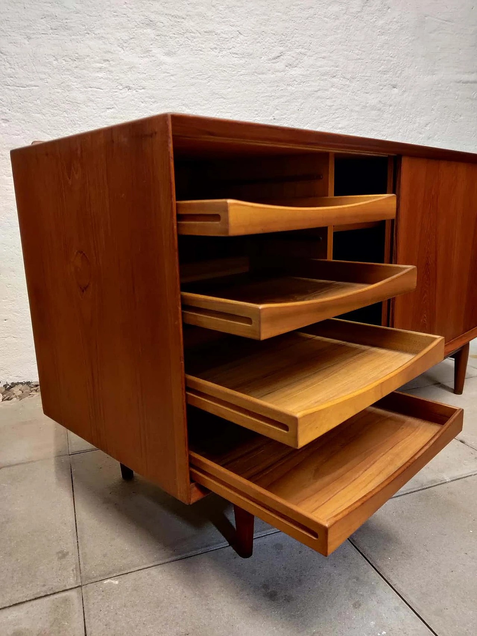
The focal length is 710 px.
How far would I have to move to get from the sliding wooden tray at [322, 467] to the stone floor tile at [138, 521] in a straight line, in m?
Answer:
Best guess: 0.360 metres.
